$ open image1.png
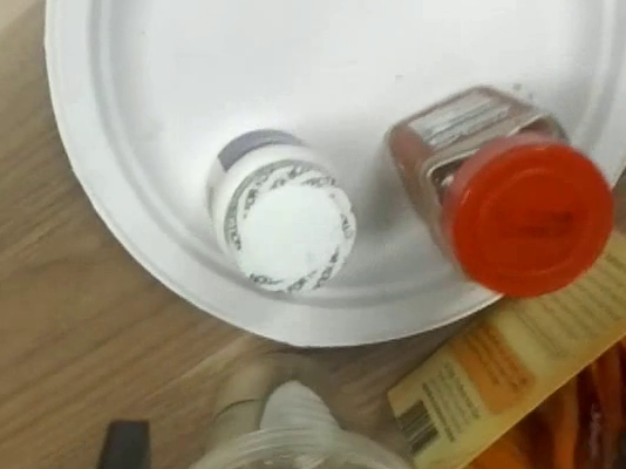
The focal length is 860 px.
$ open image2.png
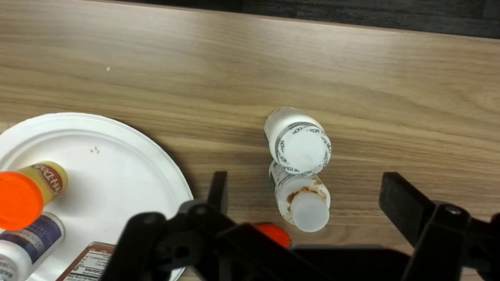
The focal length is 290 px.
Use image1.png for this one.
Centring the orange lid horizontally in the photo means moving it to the left.
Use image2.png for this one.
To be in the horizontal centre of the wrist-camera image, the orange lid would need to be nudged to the right.
